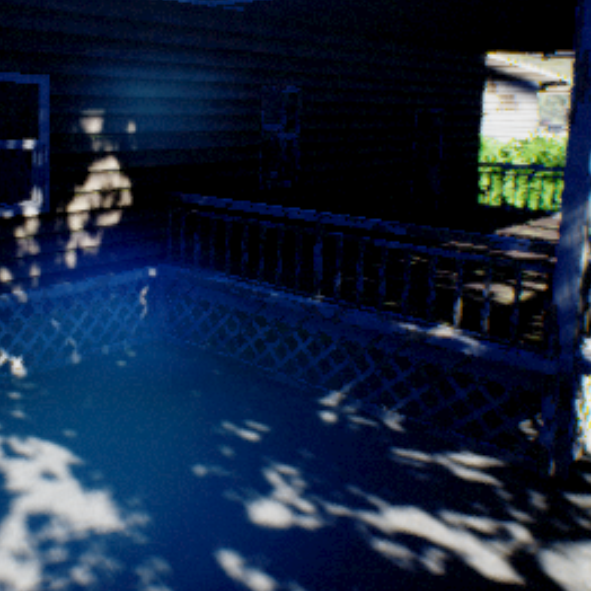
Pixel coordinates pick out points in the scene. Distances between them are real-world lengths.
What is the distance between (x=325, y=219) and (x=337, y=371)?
168 cm

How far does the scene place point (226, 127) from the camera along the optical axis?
33.8 feet

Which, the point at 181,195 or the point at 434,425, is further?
the point at 181,195

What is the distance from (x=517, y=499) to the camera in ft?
22.8

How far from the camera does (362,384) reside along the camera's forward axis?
9.15 m

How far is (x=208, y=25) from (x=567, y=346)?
5913mm

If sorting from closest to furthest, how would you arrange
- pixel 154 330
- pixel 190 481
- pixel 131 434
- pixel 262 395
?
pixel 190 481, pixel 131 434, pixel 262 395, pixel 154 330

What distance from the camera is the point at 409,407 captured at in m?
8.64

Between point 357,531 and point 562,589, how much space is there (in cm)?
136

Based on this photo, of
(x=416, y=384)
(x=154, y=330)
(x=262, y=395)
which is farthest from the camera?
(x=154, y=330)

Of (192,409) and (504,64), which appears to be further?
(504,64)

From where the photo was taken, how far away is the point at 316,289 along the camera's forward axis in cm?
845

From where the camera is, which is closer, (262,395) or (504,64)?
(262,395)

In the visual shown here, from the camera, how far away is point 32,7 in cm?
723

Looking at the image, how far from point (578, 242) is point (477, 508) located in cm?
237

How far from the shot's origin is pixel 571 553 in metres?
6.25

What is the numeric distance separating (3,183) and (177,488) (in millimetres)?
7513

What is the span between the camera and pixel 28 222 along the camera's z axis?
779 cm

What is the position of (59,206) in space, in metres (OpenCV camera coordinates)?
(-2.78, -1.04, 8.12)

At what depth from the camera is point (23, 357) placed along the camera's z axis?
824cm

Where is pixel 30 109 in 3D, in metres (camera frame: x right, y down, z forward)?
(-4.29, -3.01, 10.89)

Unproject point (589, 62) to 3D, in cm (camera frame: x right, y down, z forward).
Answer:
(235, -196, 642)

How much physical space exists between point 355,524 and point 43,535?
7.94 ft
